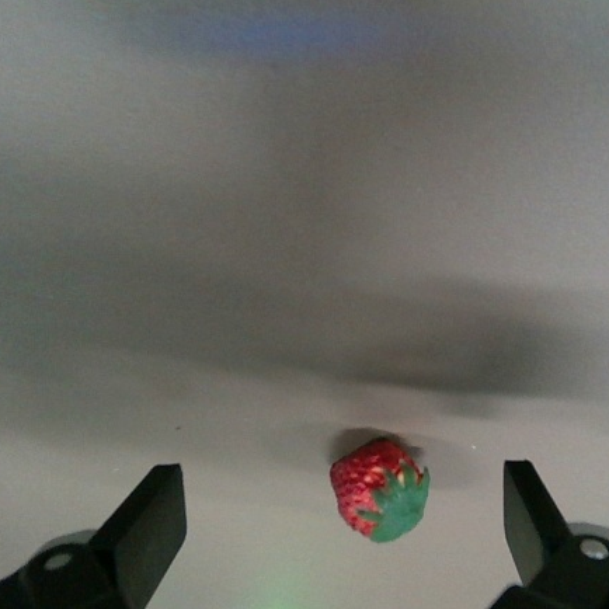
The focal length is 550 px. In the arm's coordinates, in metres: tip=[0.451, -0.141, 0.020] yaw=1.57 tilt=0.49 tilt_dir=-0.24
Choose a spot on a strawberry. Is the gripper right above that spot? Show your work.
Strawberry: pixel (379, 483)
Where the gripper would land: (358, 404)
Offset right in the picture ~ 0.009 m
Offset up in the picture ~ -0.017 m
Picture right, in the arm's axes = (cos(yaw), sin(yaw)) = (cos(1.57), sin(1.57)) = (0.001, 1.000)
Picture up, in the arm's axes = (-sin(yaw), cos(yaw)) = (-1.000, 0.001)
Move = offset right * picture right + offset up * picture up = 0.009 * (0.001, 1.000) + (-0.017) * (-1.000, 0.001) = (0.017, 0.009) m
New position = tip + move = (0.451, -0.141) + (0.017, 0.009) = (0.468, -0.132) m
Length of the move = sqrt(0.017**2 + 0.009**2) = 0.019 m
Lined up (within 0.02 m)? 0.019 < 0.02, so yes
